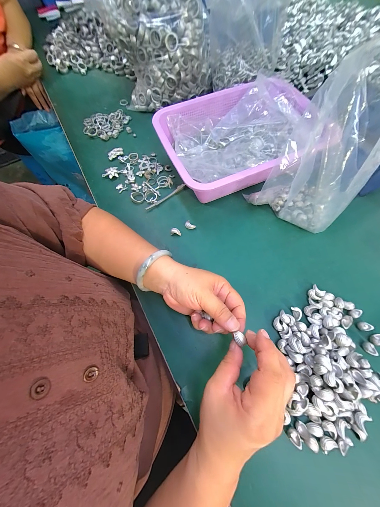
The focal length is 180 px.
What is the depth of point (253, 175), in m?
0.319
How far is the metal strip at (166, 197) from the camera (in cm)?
37.0
